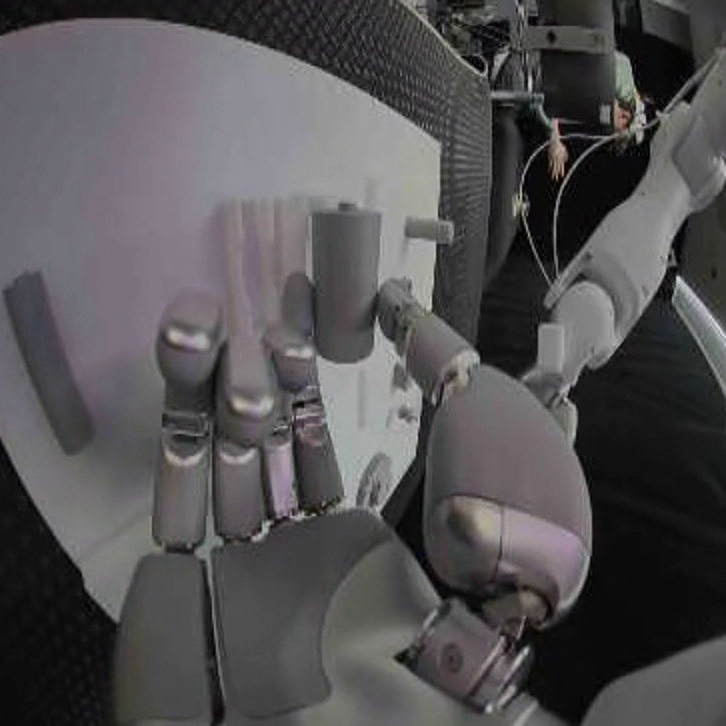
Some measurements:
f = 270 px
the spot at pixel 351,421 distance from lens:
232 mm.
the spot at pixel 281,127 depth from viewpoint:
114 mm.
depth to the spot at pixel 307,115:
124 mm.
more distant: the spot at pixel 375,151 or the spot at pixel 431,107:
The spot at pixel 431,107.
